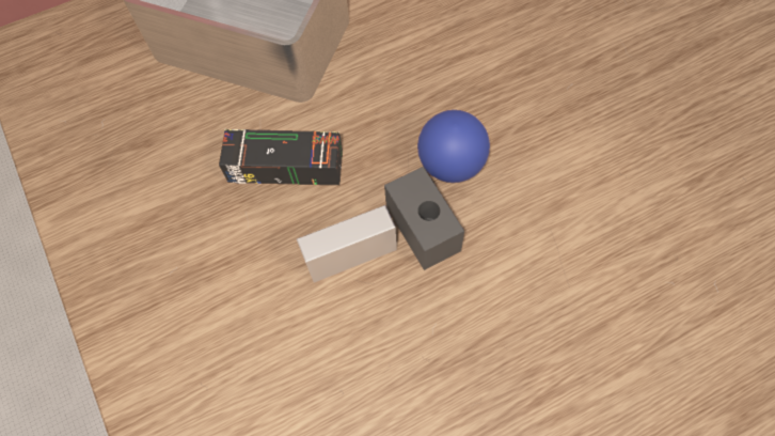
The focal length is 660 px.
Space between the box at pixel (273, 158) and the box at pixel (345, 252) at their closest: 5 cm
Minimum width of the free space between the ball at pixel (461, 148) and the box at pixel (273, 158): 6 cm
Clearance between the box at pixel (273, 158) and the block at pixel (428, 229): 4 cm
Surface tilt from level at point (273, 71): 90 deg
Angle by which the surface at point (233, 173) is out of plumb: 0 deg
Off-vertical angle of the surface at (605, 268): 90 deg
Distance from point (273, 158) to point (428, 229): 14 cm
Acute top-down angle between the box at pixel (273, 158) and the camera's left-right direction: 3 deg
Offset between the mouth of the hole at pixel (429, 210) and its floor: 3 cm
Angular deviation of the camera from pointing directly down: 27 deg
